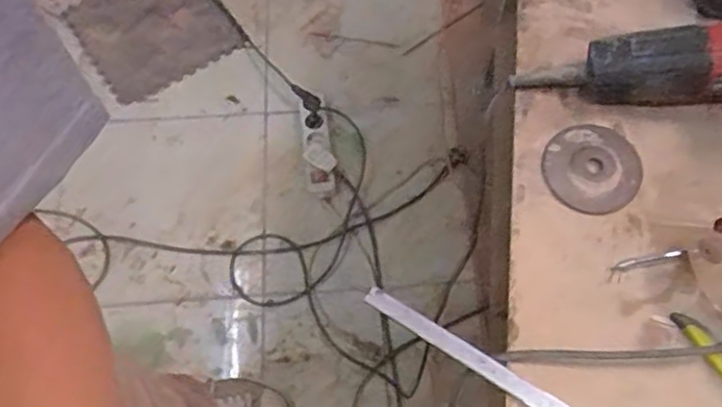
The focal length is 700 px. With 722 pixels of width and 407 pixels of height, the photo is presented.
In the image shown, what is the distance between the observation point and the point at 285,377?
125.4 centimetres

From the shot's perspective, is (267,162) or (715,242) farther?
(267,162)

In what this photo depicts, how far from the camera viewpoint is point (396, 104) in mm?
1483

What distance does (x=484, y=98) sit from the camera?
4.690ft

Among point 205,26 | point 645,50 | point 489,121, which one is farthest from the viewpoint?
point 205,26

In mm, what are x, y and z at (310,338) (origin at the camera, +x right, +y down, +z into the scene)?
(-91, 247, 1284)

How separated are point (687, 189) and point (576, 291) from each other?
0.481 feet

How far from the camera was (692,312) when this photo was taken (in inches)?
21.80

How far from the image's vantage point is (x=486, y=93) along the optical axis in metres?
1.429

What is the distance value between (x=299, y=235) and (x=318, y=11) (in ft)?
1.824

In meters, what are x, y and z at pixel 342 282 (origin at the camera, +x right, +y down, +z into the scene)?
(-0.033, 0.149, 1.319)

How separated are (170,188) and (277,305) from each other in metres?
0.356

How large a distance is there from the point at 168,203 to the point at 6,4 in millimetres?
1202

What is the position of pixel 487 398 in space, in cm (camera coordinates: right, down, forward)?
(21.3, 32.8, 115.8)

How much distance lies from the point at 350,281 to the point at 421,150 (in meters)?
0.302

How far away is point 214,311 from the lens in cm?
131.6

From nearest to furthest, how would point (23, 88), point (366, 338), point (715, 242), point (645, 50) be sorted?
point (23, 88) → point (715, 242) → point (645, 50) → point (366, 338)

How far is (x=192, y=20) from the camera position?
1579 mm

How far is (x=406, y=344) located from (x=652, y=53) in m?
0.777

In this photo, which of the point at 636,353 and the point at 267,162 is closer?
the point at 636,353

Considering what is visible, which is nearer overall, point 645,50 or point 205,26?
point 645,50

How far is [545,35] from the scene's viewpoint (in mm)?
701

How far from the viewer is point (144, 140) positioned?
150.5 centimetres
